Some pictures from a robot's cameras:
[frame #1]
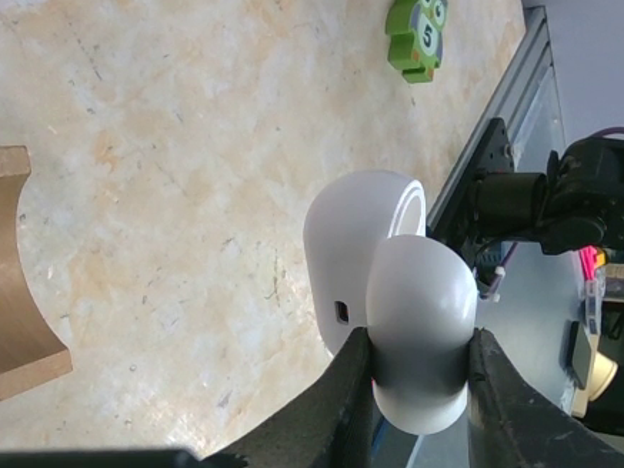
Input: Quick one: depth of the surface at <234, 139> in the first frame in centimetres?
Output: Roughly 31.5 cm
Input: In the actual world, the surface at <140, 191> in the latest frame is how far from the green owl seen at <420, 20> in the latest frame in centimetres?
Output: Roughly 25.1 cm
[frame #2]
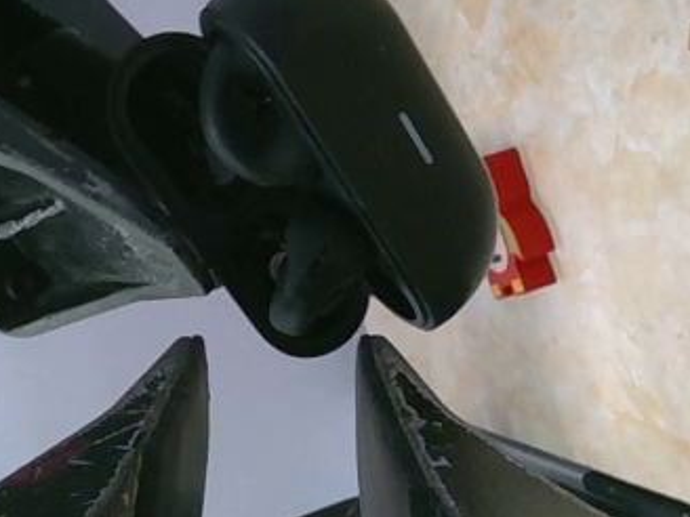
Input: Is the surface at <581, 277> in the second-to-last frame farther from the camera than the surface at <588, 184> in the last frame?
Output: Yep
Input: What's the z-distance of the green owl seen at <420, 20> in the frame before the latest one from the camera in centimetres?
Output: Roughly 42.9 cm
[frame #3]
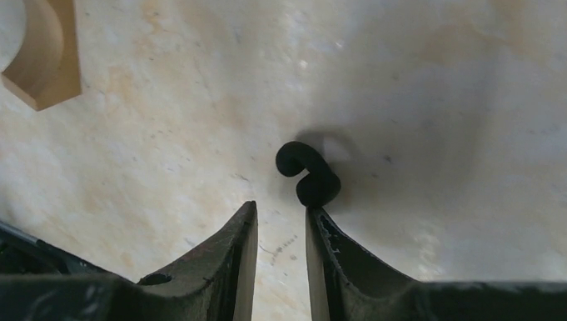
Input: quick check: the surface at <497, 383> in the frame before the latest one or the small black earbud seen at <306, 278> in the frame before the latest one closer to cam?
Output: The small black earbud seen at <306, 278> in the frame before the latest one
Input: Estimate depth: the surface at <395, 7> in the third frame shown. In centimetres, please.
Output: Roughly 9.5 cm
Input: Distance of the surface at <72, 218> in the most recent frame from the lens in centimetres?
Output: Roughly 30.1 cm
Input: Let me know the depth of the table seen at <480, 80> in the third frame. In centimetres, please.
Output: Roughly 9.4 cm
